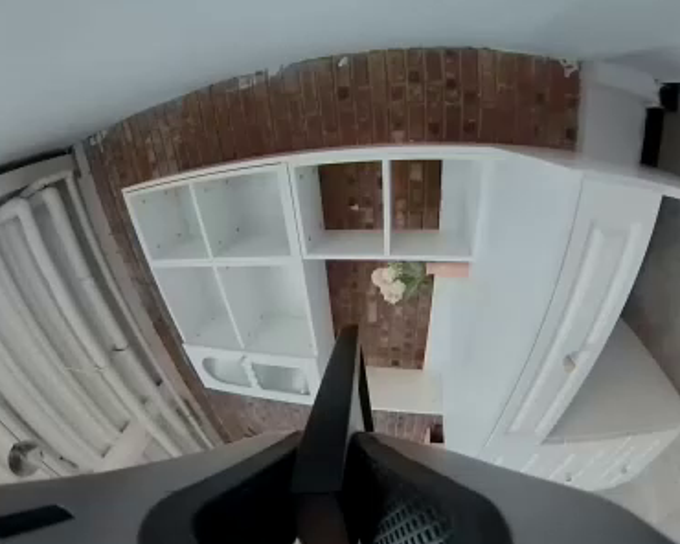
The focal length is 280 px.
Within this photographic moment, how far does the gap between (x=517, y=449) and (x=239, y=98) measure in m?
1.385

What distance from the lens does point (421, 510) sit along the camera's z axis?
5.6cm

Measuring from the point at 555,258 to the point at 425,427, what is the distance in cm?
152.7

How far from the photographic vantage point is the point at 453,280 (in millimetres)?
952

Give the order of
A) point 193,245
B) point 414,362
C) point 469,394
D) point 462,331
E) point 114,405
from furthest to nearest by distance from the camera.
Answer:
1. point 114,405
2. point 414,362
3. point 193,245
4. point 462,331
5. point 469,394

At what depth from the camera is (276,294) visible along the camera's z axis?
3.899ft

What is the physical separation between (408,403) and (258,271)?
82.0cm

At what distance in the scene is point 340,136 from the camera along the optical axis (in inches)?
35.78

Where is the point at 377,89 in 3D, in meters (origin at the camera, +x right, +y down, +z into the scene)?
(0.122, -0.597, 0.826)

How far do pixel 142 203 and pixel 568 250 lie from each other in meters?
1.177

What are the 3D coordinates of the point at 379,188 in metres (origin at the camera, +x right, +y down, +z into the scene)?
(0.139, -0.297, 0.966)

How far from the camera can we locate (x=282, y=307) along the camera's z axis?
1.213 meters

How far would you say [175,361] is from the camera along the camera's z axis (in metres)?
1.661

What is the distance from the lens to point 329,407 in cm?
10.3

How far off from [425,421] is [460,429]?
804 millimetres

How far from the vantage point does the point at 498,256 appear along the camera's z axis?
1.872ft

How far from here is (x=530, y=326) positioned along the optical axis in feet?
1.357

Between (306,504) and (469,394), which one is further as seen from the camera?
(469,394)

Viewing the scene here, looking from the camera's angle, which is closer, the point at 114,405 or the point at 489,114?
the point at 489,114

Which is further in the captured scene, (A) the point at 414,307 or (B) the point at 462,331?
(A) the point at 414,307

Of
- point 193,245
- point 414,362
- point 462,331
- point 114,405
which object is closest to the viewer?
point 462,331

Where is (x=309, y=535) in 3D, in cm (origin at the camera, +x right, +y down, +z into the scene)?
(-1.0, 8.6, 6.7)

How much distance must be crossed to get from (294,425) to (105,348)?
1.293 m
